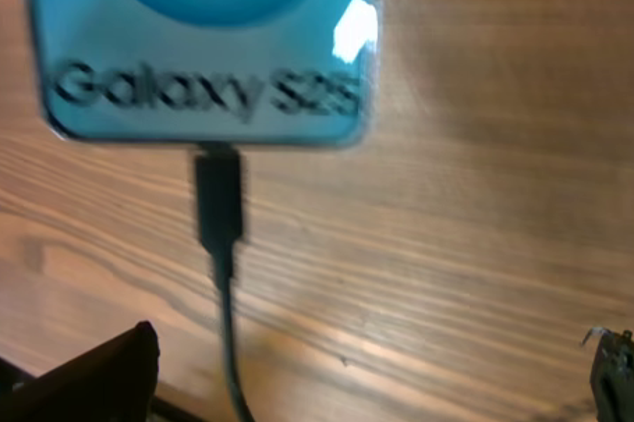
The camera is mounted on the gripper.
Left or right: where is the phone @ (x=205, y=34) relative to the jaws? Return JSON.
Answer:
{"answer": "left"}
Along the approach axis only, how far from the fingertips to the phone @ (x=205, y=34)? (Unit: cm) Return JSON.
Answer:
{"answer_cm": 2.4}
